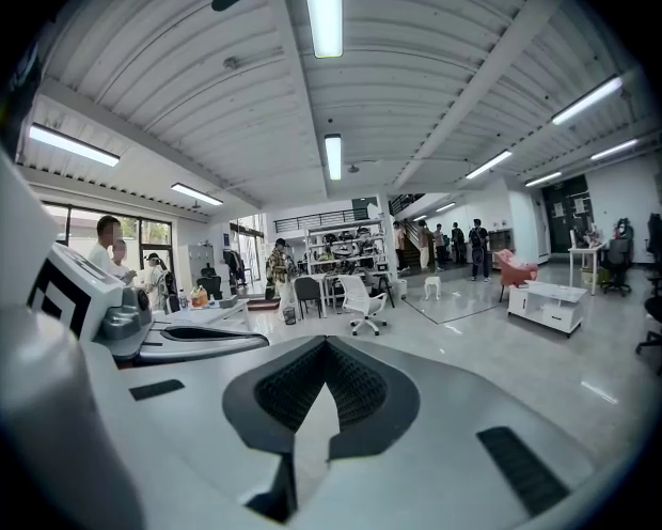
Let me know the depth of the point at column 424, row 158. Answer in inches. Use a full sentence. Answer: Looking through the camera, the point at column 424, row 158 is about 95.9 in away.
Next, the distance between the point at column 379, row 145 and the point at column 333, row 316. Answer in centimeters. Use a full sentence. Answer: The distance separating the point at column 379, row 145 and the point at column 333, row 316 is roughly 319.9 cm.
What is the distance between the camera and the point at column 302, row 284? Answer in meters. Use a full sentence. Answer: The camera is separated from the point at column 302, row 284 by 2.801 m.
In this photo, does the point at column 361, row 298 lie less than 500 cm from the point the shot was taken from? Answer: yes
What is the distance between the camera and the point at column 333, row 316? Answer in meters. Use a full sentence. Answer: The camera sees the point at column 333, row 316 at a depth of 2.950 m.
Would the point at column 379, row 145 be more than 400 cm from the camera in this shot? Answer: no
